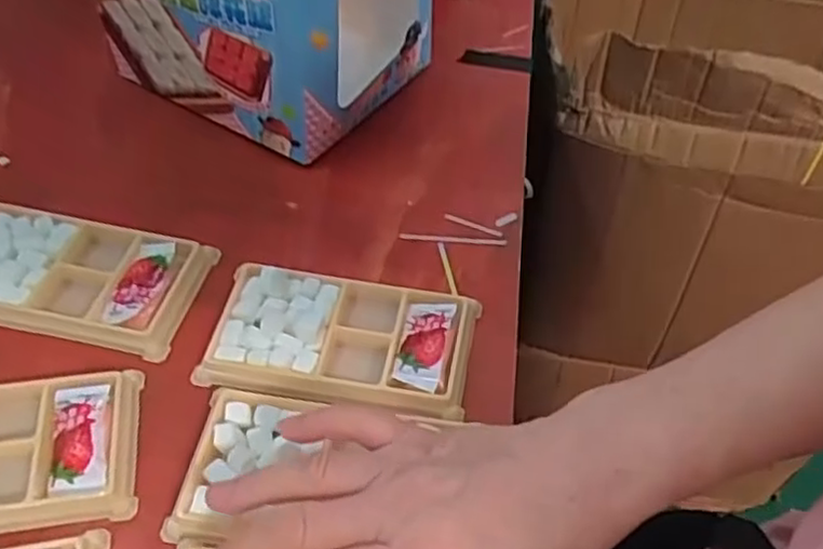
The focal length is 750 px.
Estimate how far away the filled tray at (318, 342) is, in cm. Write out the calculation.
Edge pixels: (216, 324), (469, 360)
Physical span ~ 13.7 cm
Span in the image = sqrt((469 - 216)**2 + (360 - 324)**2) = 256 px
Distance from the camera = focal length * physical span / span in the image = 750 * 13.7 / 256 = 40.1 cm
